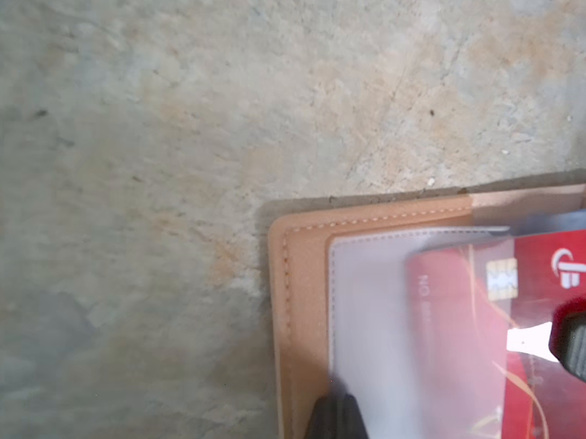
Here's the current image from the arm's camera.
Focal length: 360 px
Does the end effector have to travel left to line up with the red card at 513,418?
No
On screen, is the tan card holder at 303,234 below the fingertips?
No.
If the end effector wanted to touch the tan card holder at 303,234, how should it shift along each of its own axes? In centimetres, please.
The tan card holder at 303,234 is 0.6 cm left, 4.2 cm up and 1.5 cm forward.
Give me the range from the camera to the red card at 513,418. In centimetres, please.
About 11.4 cm.
